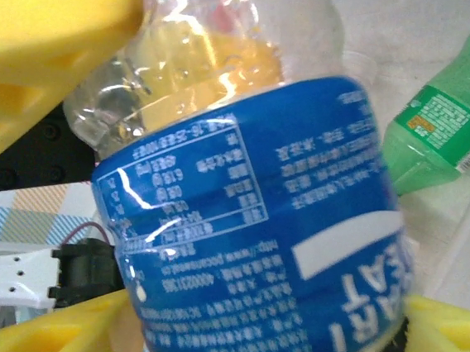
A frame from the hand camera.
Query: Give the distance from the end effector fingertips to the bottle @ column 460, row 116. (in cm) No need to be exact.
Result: Roughly 18 cm.
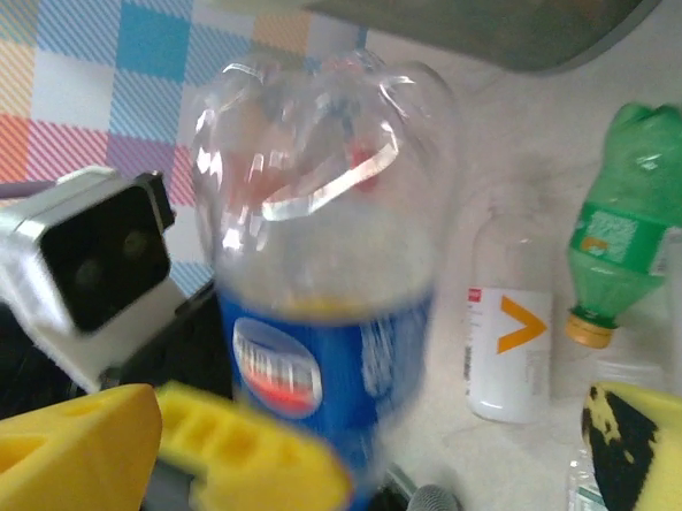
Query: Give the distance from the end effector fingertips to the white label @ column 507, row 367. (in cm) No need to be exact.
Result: Roughly 27 cm.
